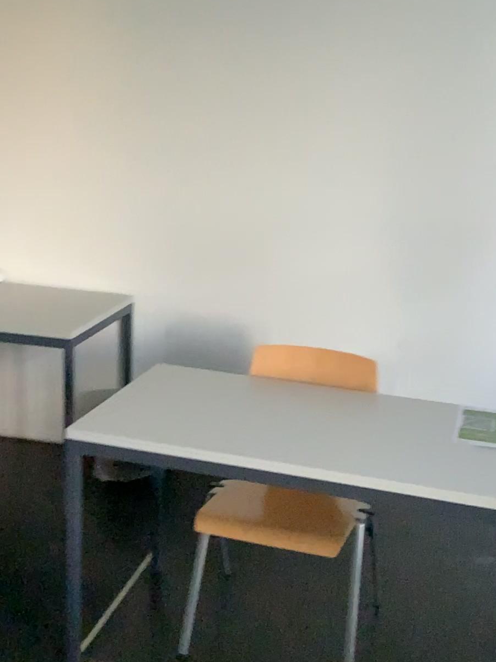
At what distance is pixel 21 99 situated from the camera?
143 inches

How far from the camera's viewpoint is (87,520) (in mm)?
3157

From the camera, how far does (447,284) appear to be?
3391 mm

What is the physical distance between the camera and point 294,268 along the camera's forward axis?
353cm

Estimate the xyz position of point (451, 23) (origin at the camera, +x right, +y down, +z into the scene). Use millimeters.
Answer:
(744, -1121, 3138)

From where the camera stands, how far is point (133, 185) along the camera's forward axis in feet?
11.9

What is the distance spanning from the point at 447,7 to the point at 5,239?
2.07 metres

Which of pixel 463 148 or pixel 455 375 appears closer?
pixel 463 148

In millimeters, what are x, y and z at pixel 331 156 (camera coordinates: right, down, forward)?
(325, -677, 3378)

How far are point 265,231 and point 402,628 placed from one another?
158 centimetres

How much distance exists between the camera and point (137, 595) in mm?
2878

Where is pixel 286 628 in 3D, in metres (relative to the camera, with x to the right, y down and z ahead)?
(0.12, 0.91, 2.74)

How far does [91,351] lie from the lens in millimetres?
3756

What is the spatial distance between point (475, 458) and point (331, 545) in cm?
46

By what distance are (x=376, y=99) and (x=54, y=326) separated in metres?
1.50

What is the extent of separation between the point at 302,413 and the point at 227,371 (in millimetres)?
1168

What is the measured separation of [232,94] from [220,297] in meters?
0.82

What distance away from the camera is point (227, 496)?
256 centimetres

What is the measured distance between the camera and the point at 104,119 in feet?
11.7
